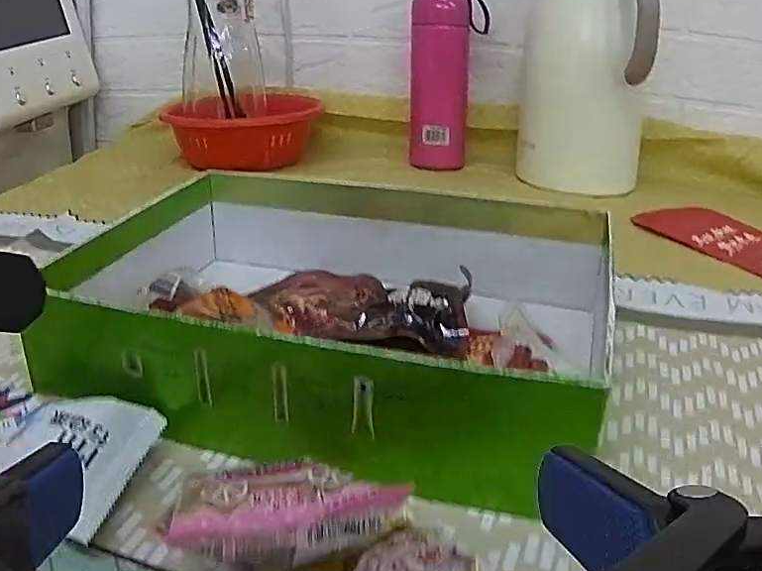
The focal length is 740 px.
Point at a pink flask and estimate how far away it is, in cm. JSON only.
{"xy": [446, 9], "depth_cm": 74.0}
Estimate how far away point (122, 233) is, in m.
0.434
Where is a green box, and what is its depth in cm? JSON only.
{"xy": [457, 429], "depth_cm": 28.0}
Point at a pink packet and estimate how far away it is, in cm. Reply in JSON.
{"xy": [280, 514], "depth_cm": 22.6}
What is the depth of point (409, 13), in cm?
82.2
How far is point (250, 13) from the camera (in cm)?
76.9
